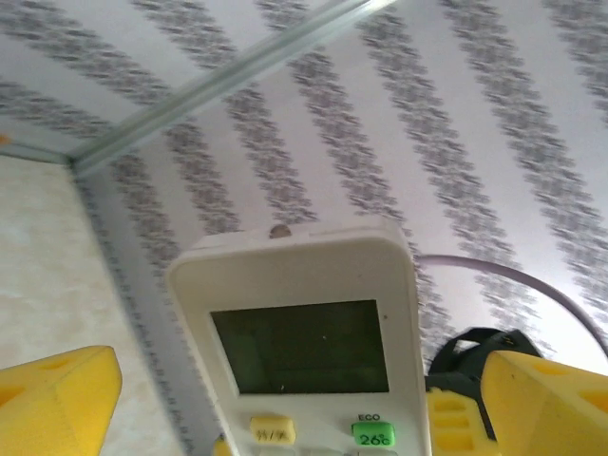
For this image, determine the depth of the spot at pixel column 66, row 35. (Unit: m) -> 0.465 m
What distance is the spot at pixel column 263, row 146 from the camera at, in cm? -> 68.5 cm
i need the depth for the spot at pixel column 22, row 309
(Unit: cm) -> 48.7 cm
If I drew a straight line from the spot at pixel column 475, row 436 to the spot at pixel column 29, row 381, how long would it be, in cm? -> 12.6 cm
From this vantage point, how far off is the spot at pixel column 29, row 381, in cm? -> 7.1 cm
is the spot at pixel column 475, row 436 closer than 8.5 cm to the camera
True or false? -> False
